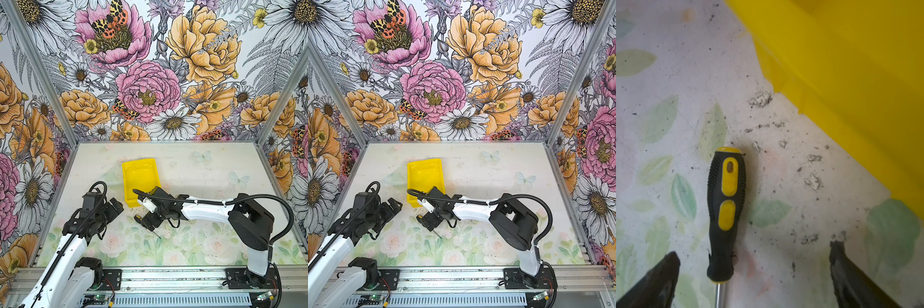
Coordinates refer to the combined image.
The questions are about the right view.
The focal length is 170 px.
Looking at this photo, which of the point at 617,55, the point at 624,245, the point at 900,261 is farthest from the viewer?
the point at 617,55

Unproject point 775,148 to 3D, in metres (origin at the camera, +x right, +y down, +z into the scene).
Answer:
(0.003, -0.003, 0.127)

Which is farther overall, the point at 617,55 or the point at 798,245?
the point at 617,55

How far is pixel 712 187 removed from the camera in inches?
4.32

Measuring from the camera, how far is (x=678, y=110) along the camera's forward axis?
141 millimetres

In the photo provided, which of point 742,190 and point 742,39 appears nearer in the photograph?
point 742,190

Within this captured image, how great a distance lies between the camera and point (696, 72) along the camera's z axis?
0.469ft

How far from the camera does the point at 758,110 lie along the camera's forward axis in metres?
0.132

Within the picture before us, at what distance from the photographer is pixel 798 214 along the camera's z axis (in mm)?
120

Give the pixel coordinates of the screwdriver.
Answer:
[726,203]

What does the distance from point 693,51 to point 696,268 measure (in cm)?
16.5

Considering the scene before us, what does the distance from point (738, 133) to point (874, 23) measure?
0.385ft

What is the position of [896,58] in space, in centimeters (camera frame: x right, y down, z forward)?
(8.2, -5.9, 12.4)

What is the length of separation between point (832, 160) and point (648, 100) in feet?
0.527

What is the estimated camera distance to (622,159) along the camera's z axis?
0.142 m

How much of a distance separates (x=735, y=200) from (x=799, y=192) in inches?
1.76

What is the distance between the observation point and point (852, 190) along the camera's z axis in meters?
0.118

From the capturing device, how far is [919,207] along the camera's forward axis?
10.3 centimetres
